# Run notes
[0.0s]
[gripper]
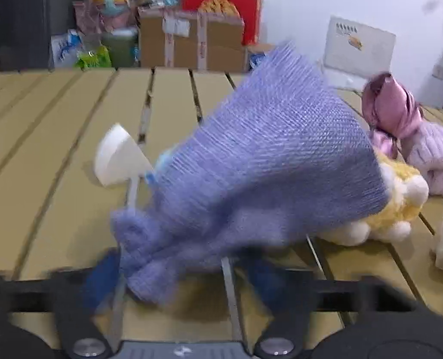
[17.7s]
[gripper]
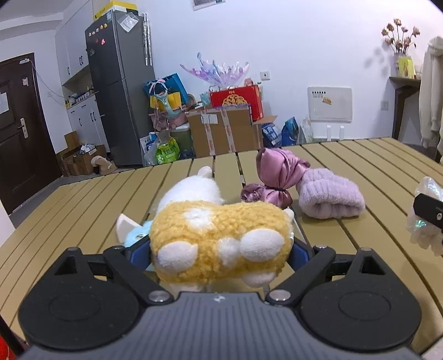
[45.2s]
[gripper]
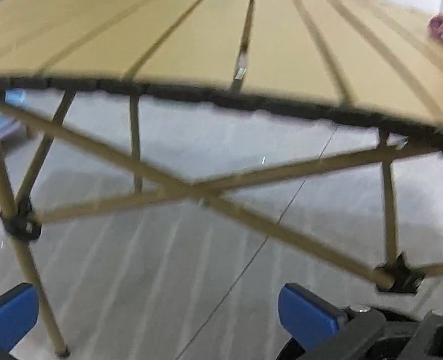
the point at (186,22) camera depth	307 mm
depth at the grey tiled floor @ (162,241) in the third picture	768 mm
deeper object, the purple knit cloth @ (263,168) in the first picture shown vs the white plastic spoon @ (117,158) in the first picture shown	the white plastic spoon
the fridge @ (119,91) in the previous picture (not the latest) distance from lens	1745 mm
